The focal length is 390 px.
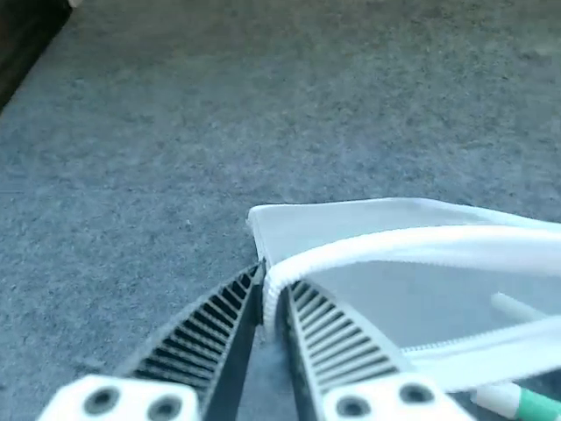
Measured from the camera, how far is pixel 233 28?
0.47 m

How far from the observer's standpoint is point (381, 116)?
1.167 ft

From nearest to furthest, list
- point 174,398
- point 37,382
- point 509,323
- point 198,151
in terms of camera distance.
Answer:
point 174,398, point 509,323, point 37,382, point 198,151

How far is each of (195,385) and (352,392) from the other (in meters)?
0.03

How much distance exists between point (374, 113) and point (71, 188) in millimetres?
306

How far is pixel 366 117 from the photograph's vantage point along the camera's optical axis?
0.36 metres

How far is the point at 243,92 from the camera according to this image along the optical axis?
411mm

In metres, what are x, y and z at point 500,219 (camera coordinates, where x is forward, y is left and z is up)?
(0.280, -0.155, -0.006)

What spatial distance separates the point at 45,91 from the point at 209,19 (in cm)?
22.1

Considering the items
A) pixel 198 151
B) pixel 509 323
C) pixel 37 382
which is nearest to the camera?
pixel 509 323

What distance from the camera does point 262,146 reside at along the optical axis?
370 millimetres

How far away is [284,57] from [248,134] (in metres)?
0.11

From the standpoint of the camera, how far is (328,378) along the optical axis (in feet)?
0.27

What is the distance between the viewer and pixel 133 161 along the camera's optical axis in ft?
1.30

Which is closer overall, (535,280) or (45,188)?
(535,280)

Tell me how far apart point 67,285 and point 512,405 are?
1.119ft

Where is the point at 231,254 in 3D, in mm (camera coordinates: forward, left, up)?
(322, 40, -36)

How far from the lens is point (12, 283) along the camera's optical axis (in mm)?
360

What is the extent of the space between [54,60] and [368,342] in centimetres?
57.9

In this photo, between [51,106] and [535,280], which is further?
[51,106]

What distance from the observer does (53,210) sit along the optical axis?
0.39 m

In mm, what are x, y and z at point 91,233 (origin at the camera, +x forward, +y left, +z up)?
(367, 175, -21)

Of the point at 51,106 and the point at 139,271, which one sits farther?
the point at 51,106
